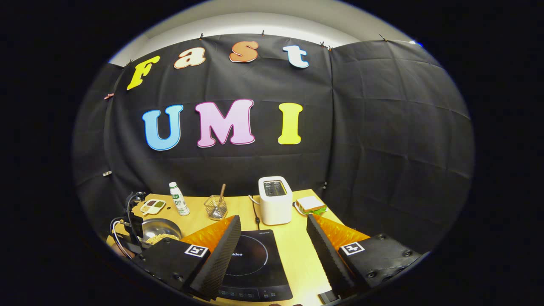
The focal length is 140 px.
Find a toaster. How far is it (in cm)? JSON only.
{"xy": [275, 199], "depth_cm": 47.8}
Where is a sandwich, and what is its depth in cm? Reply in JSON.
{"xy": [311, 205], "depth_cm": 57.0}
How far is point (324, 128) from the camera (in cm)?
103.6
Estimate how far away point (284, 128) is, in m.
0.944
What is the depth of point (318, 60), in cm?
87.8
